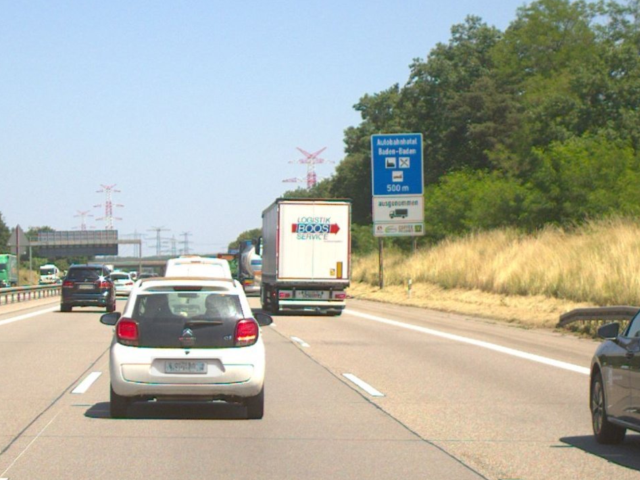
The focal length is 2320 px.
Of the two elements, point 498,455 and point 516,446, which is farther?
point 516,446

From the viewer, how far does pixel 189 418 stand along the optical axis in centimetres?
2385

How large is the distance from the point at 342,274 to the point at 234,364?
5692 cm

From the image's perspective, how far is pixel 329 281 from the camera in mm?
79206

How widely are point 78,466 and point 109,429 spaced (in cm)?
370

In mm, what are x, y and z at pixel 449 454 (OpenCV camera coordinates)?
(1097, 1805, 19615)

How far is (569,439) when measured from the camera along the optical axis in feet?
71.7

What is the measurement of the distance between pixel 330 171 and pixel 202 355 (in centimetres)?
5707

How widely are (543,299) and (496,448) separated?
2315 inches

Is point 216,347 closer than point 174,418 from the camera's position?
Yes

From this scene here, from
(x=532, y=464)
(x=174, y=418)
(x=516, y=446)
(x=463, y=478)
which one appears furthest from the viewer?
(x=174, y=418)

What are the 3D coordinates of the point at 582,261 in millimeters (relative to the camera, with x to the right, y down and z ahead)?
(8793, 720, 78176)

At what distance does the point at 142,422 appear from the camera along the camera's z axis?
893 inches

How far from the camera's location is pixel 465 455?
1961 centimetres

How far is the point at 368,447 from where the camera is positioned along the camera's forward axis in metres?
20.4

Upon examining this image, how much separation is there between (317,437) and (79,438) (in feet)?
7.23

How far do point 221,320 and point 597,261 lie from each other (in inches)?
2220

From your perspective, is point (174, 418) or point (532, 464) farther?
point (174, 418)

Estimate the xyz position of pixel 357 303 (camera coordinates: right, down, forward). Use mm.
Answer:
(1297, 2172, 79291)

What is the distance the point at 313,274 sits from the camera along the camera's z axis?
7904cm

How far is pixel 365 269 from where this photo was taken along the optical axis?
260 feet

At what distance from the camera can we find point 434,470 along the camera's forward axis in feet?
59.3

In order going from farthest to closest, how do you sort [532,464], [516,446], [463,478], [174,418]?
[174,418], [516,446], [532,464], [463,478]
